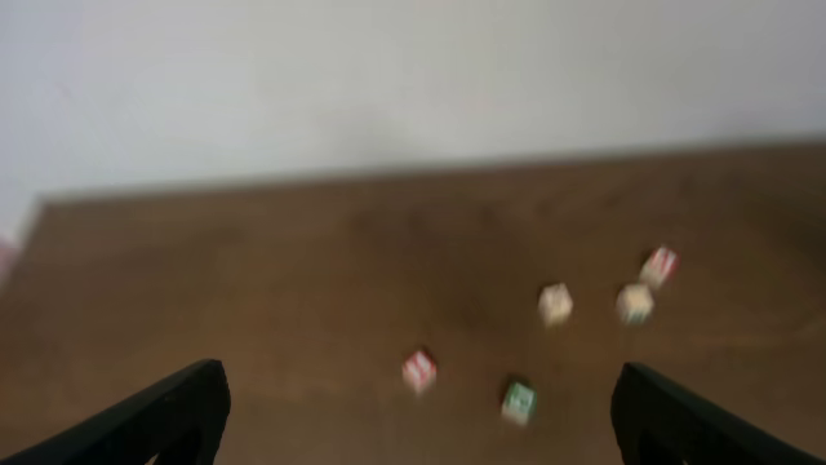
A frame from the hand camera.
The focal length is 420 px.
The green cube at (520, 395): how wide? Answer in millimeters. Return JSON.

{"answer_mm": 35}

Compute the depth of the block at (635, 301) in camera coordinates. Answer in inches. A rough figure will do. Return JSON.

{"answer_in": 21}

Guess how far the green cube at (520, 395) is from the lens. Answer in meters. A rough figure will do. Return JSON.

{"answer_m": 0.48}

